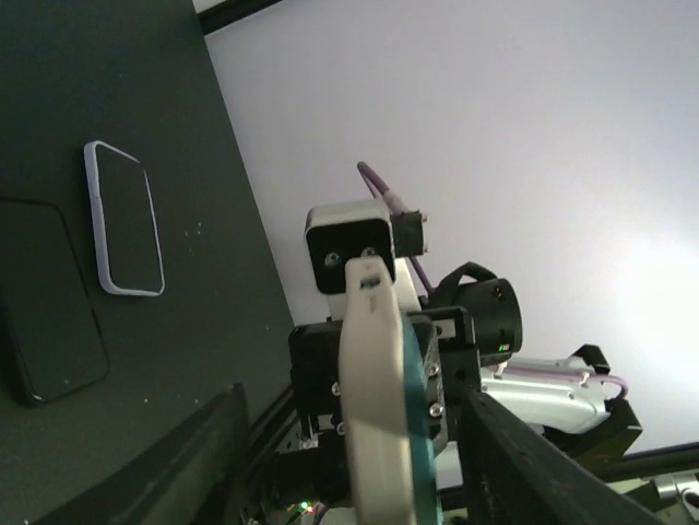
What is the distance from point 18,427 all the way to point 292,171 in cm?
63.4

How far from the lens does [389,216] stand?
0.695ft

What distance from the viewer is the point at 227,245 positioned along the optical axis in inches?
24.98

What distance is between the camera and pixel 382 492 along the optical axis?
80 millimetres

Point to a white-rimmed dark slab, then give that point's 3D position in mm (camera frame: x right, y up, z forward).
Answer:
(122, 219), at (-222, 46, 415)

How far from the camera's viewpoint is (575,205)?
737 mm

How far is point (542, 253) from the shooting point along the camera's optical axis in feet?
2.477

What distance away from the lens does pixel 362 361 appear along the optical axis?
0.086m

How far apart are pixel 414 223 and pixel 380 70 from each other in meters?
0.663

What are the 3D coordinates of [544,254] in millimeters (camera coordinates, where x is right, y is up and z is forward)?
(341, 21, 754)

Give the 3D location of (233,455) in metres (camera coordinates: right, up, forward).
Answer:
(-0.024, -0.038, 0.087)

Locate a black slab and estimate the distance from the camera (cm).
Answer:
(44,302), 31.0 cm

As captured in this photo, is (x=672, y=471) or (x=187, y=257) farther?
(x=672, y=471)

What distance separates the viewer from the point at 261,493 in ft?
1.654

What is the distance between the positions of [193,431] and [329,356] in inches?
5.76

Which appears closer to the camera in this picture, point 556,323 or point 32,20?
point 32,20

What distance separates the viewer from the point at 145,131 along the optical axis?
1.689ft

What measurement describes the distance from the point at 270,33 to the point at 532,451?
908mm

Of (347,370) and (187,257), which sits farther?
(187,257)
